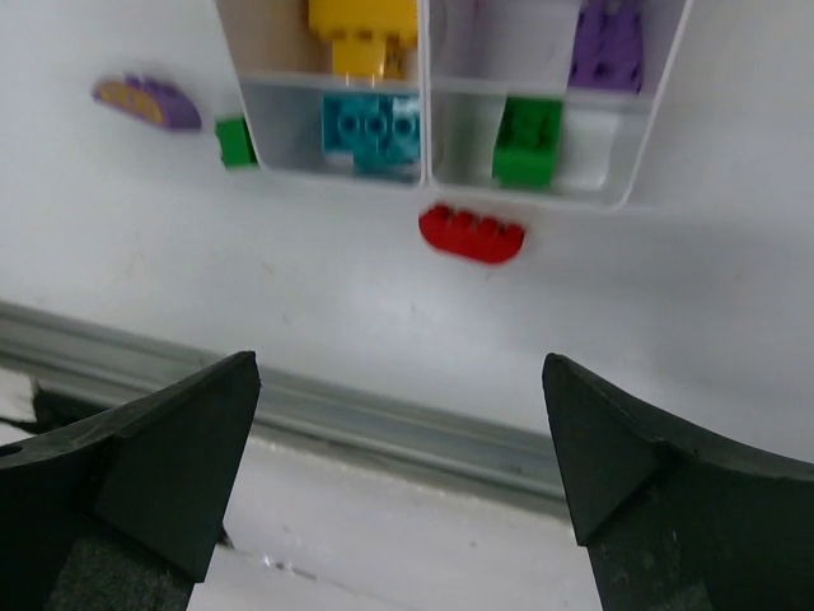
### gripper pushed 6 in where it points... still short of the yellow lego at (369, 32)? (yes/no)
Yes.

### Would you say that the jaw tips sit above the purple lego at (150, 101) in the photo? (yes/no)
No.

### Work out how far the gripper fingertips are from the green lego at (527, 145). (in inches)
6.5 in.

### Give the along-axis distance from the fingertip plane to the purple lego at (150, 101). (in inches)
8.7 in.

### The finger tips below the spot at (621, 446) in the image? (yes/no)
No.

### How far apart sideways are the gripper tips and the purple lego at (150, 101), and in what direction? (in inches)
6.6 in left.

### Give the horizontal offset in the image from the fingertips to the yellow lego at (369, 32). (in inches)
0.9 in left.

